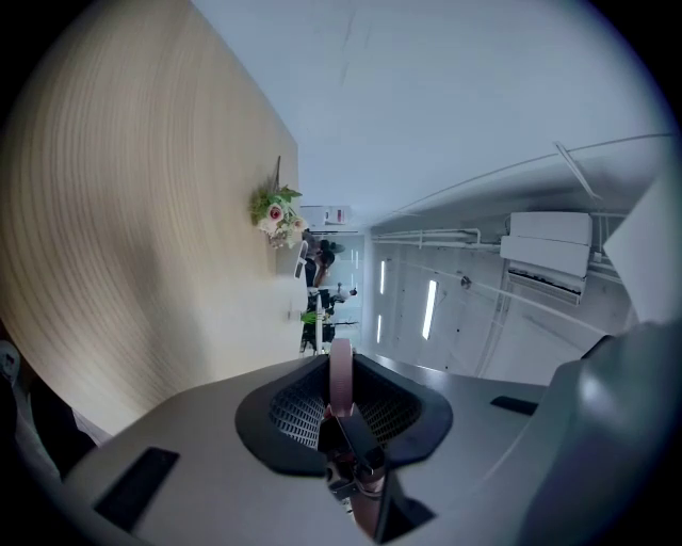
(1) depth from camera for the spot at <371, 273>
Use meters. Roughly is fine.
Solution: About 5.5 meters.
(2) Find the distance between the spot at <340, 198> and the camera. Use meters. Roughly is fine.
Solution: About 2.1 meters.
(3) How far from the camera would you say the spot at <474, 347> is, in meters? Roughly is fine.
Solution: About 2.5 meters.
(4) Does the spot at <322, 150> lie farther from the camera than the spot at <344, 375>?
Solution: Yes.
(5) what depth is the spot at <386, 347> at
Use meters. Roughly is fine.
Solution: About 5.9 meters.
